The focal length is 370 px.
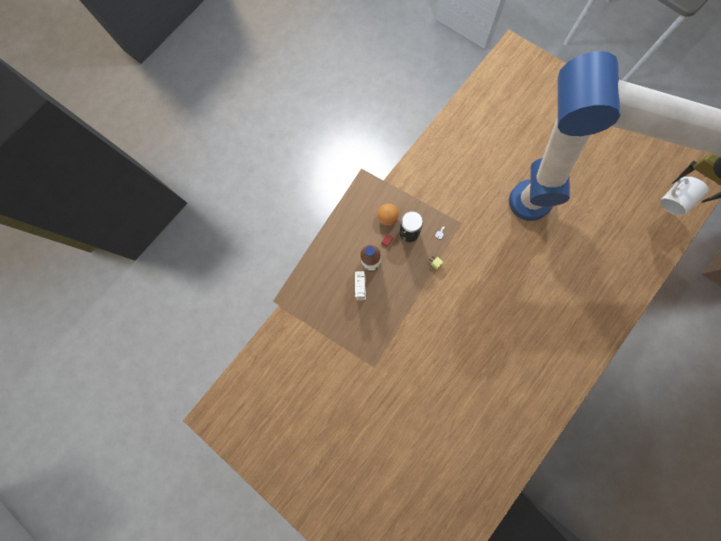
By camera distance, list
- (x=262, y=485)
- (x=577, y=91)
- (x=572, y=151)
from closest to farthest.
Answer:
1. (x=577, y=91)
2. (x=572, y=151)
3. (x=262, y=485)

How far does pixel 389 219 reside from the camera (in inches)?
47.22

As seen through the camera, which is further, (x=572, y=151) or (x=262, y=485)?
(x=262, y=485)

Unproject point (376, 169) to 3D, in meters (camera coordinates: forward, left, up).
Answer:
(2.021, -0.085, 0.544)

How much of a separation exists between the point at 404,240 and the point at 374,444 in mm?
642

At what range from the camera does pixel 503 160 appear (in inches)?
50.36

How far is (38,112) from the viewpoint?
3.896 feet

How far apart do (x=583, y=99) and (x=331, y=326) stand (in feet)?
2.86

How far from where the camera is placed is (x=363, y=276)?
1137mm

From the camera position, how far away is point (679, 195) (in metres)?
1.07

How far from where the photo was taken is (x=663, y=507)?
163.0cm

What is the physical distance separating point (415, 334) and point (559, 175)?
1.984 ft

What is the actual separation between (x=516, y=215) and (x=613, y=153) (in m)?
0.40

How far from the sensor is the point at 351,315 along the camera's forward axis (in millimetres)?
1202

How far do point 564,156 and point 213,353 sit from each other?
1.72m

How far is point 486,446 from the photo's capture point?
1.10 metres

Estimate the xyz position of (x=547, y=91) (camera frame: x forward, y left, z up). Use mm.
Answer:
(1320, -662, 633)

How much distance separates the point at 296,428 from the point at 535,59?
151.1cm

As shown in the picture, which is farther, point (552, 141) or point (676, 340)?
point (676, 340)

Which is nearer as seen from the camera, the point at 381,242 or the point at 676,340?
the point at 381,242

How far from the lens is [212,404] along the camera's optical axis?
117.3 centimetres

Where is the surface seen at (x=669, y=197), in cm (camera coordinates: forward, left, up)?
(108.5, -89.8, 21.4)

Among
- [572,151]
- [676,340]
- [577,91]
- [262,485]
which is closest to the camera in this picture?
[577,91]
